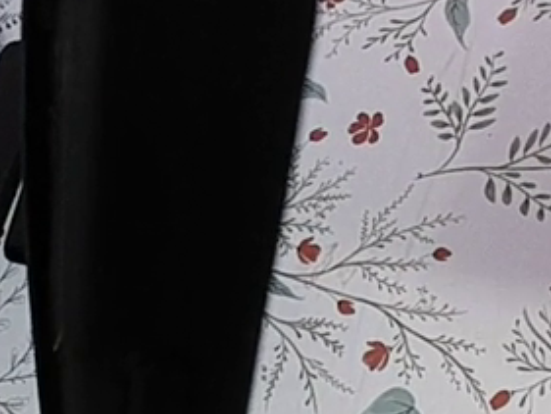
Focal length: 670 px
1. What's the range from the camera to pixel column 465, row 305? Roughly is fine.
10 in
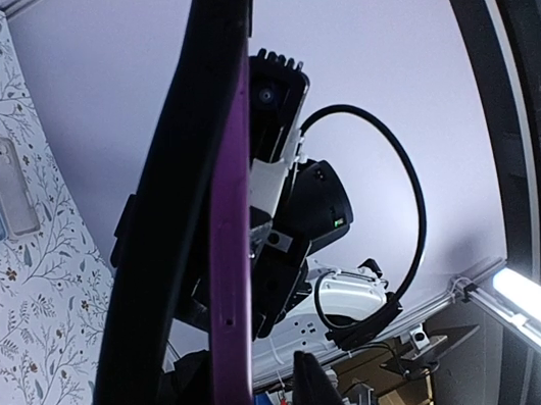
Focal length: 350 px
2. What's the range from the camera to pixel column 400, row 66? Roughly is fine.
27 in
